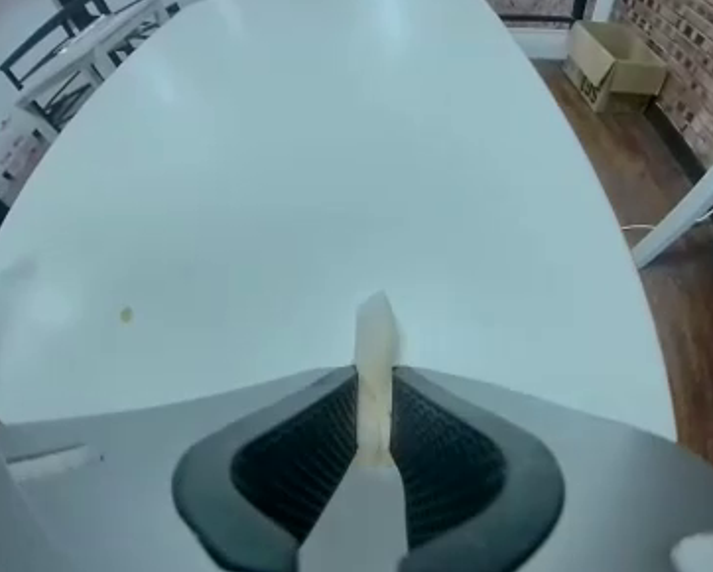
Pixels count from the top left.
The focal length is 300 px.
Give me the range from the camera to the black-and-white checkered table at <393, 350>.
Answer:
black-and-white checkered table not found
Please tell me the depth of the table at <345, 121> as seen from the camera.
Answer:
~16.8 cm
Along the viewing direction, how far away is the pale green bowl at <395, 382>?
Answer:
no pale green bowl in this image
